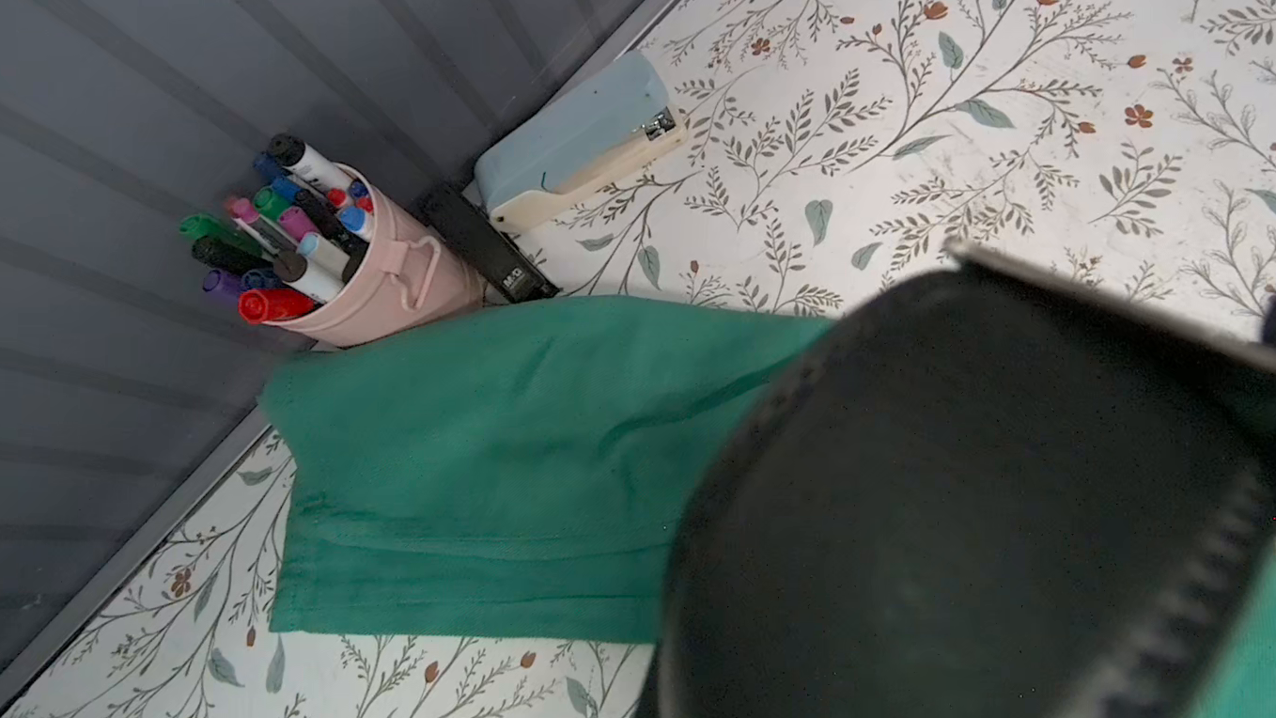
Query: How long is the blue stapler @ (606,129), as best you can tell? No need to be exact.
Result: 14 cm
